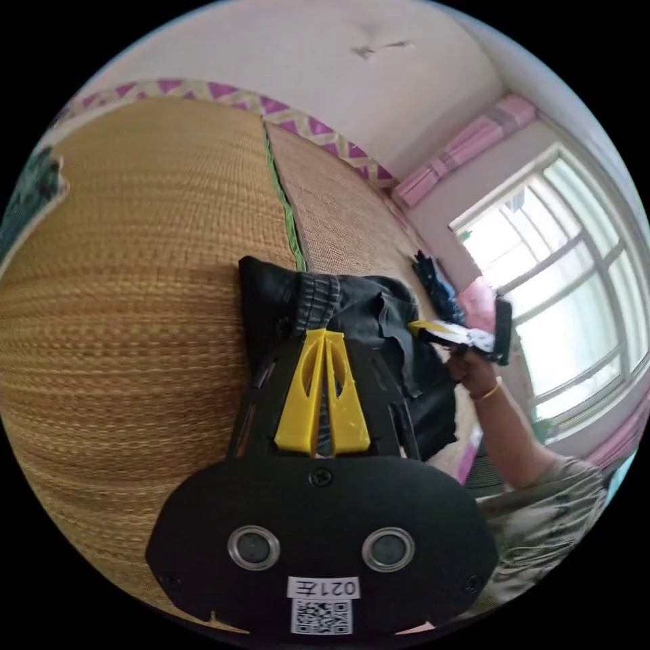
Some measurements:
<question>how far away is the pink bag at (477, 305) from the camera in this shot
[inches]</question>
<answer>I'd say 46.1 in.</answer>
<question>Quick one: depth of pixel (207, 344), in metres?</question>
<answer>Pixel (207, 344) sits about 0.180 m away.</answer>
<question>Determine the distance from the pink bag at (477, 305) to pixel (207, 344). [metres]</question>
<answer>About 1.609 m.</answer>
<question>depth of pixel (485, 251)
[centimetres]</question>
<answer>Approximately 145.8 cm.</answer>
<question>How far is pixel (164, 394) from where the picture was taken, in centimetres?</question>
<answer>About 13.3 cm from the camera.</answer>
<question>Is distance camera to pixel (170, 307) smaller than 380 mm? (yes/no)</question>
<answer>yes</answer>
